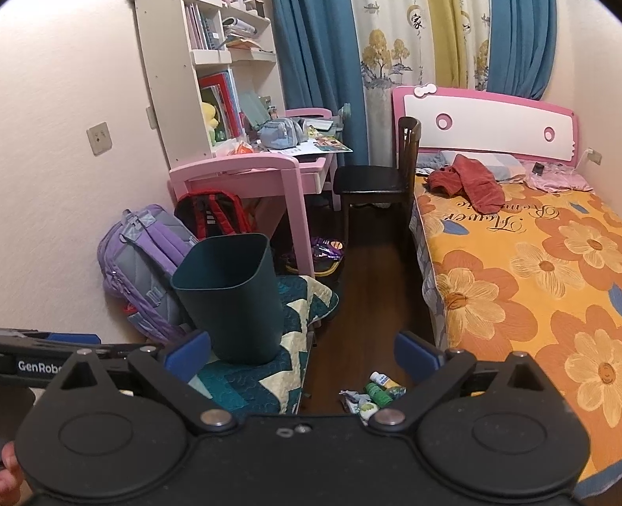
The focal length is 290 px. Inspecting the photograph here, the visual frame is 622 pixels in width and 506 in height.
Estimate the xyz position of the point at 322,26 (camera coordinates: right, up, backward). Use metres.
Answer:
(0.087, 1.475, -1.487)

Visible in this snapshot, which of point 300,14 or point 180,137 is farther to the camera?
point 300,14

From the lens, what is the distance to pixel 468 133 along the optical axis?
1666mm

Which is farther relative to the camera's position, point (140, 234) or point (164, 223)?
point (164, 223)

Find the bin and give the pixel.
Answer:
(231, 295)

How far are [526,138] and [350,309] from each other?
68.74 inches

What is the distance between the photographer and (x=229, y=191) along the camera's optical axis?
101.2cm

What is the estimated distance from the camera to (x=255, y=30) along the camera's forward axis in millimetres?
1158

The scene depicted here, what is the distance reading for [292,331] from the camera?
838mm

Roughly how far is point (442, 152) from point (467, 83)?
56.2 cm

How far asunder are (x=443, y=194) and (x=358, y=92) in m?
0.892

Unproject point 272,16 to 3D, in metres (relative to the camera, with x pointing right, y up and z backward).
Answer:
(-0.244, 1.587, -1.476)

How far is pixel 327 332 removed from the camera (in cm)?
128.8

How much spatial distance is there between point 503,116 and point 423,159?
0.720m

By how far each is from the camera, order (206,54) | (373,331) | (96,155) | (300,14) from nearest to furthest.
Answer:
1. (96,155)
2. (206,54)
3. (373,331)
4. (300,14)

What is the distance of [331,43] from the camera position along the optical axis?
1.558 m

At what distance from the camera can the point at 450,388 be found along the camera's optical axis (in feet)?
0.215

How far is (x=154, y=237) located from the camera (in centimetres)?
78.2

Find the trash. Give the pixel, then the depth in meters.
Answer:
(373, 394), 0.946 meters
